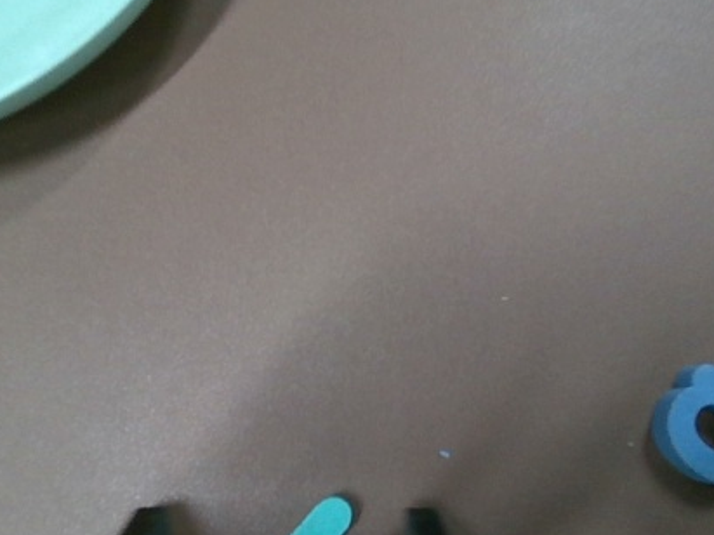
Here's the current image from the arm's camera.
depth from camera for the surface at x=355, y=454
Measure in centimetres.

16.1cm

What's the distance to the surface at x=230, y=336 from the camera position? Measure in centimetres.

16.9cm

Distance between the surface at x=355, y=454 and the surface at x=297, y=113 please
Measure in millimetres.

92mm

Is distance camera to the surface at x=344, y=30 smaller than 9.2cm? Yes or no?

no

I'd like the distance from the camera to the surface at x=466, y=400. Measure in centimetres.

16.5cm

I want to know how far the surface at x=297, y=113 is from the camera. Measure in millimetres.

186mm

